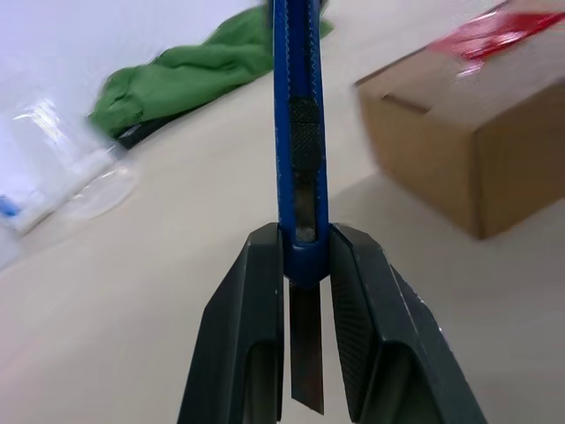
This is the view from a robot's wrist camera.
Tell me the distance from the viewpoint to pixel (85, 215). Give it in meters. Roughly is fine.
0.42 m
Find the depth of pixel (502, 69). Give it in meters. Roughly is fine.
0.15 m
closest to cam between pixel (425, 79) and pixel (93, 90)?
Pixel (425, 79)
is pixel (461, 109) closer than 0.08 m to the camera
No
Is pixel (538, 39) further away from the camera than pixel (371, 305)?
Yes
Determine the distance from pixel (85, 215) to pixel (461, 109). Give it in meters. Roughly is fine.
0.43 m
